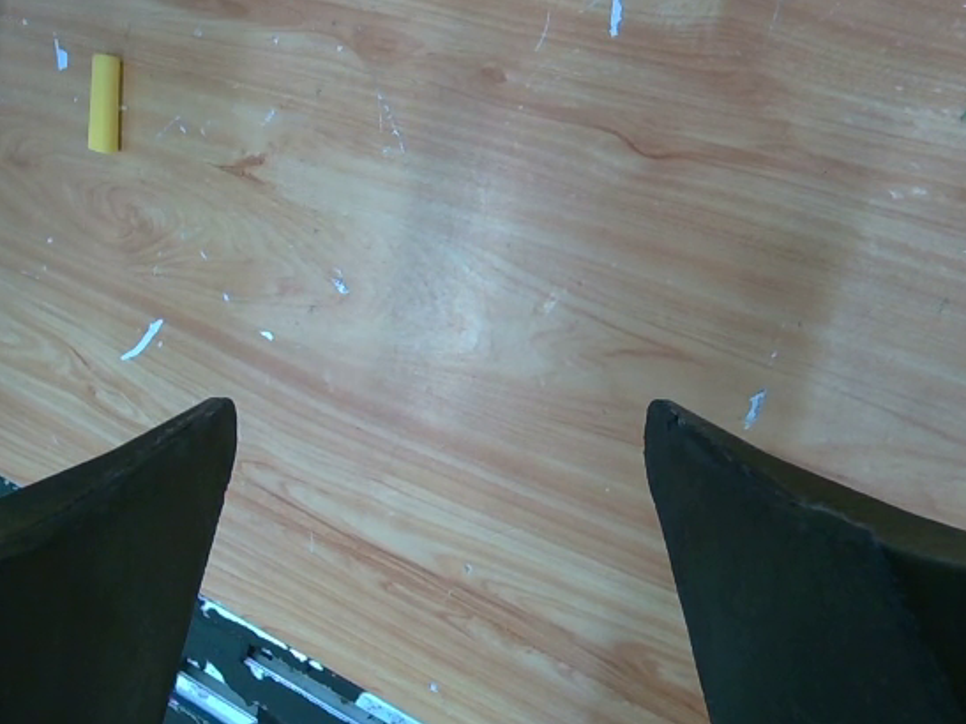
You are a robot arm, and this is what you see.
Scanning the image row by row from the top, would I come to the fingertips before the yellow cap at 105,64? no
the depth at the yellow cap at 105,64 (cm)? 29.8 cm
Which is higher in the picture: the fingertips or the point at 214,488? the fingertips
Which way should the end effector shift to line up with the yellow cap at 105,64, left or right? left
